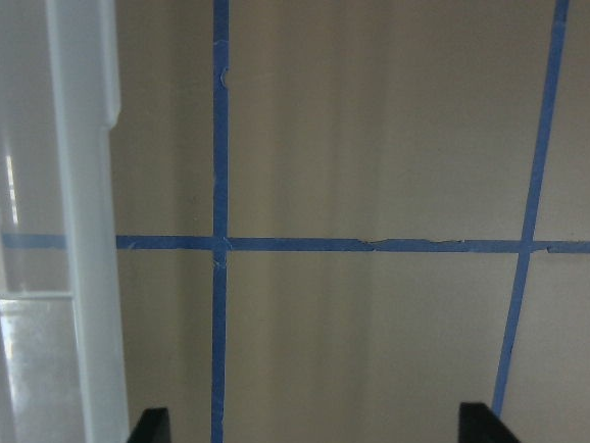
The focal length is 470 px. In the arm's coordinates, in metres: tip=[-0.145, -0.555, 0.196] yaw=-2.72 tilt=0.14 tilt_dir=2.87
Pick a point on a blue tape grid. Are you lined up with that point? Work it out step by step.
Blue tape grid: pixel (218, 244)
Spot straight below the gripper: (263, 270)
Error right in the picture: about -0.033 m
Error up in the picture: about 0.021 m
Picture right, in the arm's axes = (cos(yaw), sin(yaw)) = (cos(-2.72), sin(-2.72)) = (-0.912, -0.409)
Picture up, in the arm's axes = (-sin(yaw), cos(yaw)) = (0.409, -0.912)
Move = error right * picture right + error up * picture up = -0.033 * (-0.912, -0.409) + 0.021 * (0.409, -0.912) = (0.039, -0.006) m
New position = tip + move = (-0.145, -0.555) + (0.039, -0.006) = (-0.106, -0.561) m
Distance to move = sqrt(0.039^2 + (-0.006)^2) = 0.039 m
Lined up (within 0.02 m)? 0.039 >= 0.02, so no
